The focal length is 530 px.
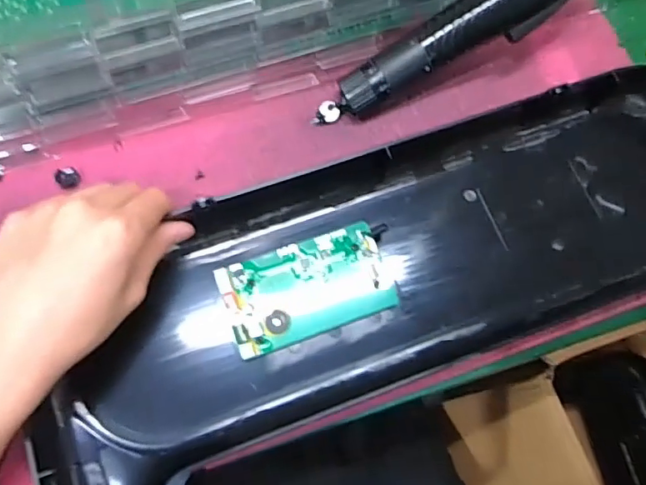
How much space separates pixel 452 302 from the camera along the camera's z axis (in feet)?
1.145

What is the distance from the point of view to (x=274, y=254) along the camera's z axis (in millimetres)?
349

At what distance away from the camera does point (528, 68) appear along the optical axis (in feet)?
1.352

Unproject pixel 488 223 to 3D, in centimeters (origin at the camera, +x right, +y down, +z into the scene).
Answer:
(11.5, -1.4, 36.8)

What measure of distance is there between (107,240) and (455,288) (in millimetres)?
216

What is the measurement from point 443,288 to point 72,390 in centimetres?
23.7

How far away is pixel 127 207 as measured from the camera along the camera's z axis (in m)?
0.281

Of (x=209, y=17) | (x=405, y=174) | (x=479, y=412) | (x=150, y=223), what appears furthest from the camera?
(x=479, y=412)

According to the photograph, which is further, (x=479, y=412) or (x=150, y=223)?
(x=479, y=412)

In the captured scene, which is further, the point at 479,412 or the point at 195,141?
the point at 479,412

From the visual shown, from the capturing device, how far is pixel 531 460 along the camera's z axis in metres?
0.603

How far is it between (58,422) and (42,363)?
6.8cm

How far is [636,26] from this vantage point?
444mm

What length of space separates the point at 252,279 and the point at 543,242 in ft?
0.661

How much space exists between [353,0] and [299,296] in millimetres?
203

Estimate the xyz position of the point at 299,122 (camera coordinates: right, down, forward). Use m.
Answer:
(-0.018, -0.090, 0.389)

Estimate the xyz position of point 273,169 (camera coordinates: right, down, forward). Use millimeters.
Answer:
(-36, -53, 377)

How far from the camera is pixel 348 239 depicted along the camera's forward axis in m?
0.354

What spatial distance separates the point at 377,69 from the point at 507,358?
0.708 feet

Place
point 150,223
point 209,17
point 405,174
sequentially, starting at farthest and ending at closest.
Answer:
point 405,174, point 209,17, point 150,223

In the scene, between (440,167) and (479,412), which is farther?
(479,412)

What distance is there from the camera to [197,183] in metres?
0.365

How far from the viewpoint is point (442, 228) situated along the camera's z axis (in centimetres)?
36.3
